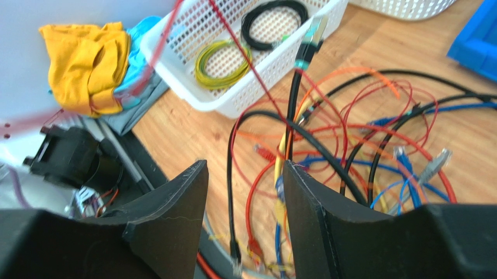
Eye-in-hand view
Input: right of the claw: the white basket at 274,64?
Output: yes
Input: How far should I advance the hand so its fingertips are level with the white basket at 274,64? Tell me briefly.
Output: Looks like 25.5 centimetres.
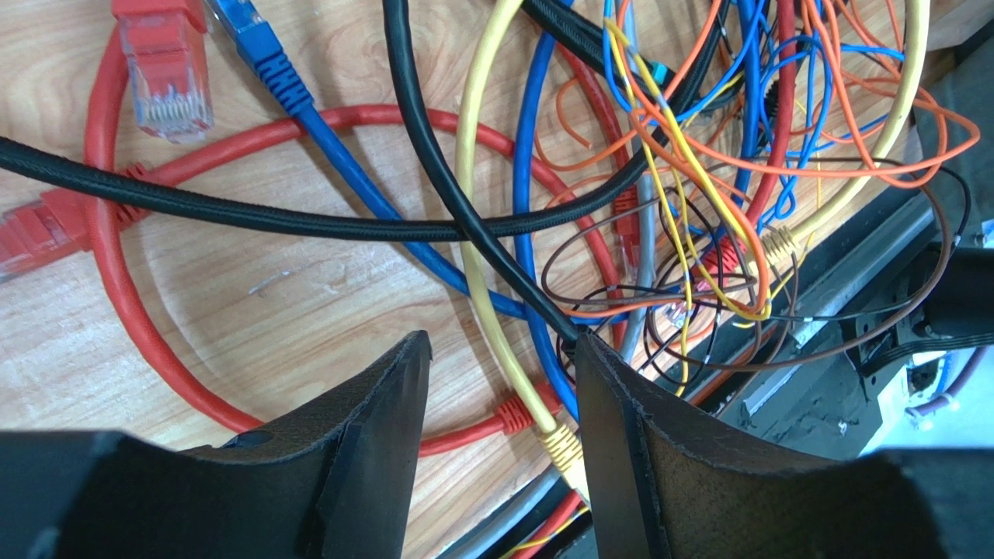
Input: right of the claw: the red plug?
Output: no
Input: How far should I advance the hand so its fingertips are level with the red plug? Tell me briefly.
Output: Looks like 1.0 centimetres.
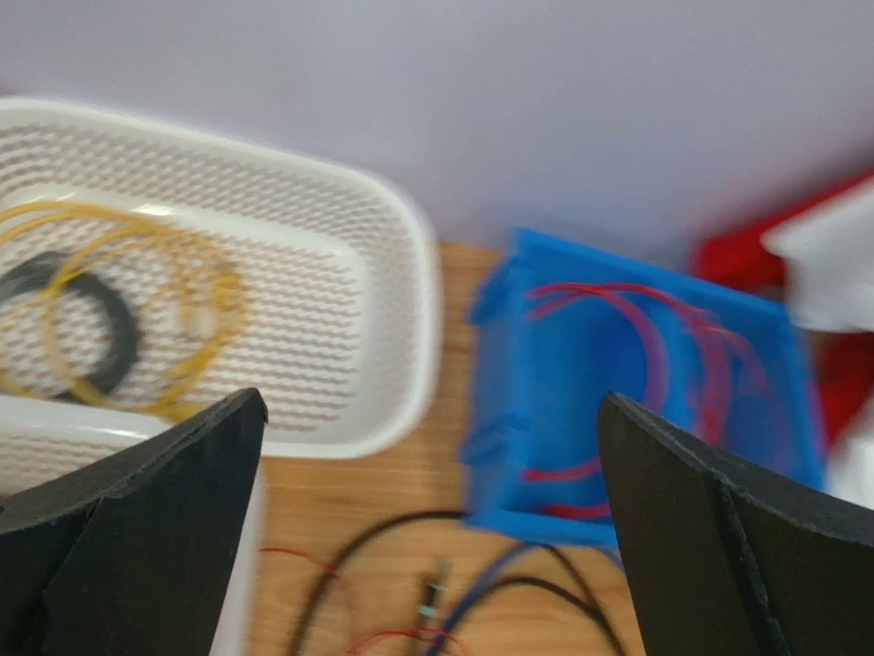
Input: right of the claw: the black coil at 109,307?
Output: no
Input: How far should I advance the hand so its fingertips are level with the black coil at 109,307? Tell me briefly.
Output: Looks like 21.8 centimetres.
